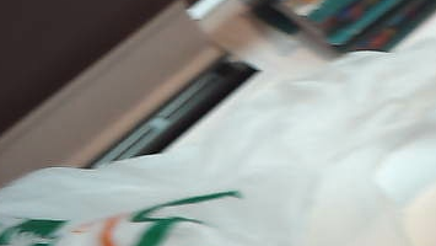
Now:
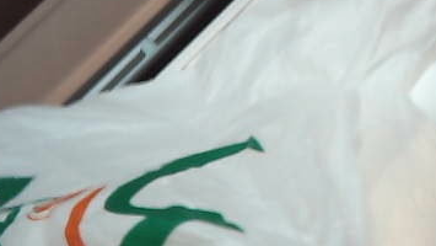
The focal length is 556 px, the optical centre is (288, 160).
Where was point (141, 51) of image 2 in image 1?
[154, 125]
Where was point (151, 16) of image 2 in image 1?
[165, 97]
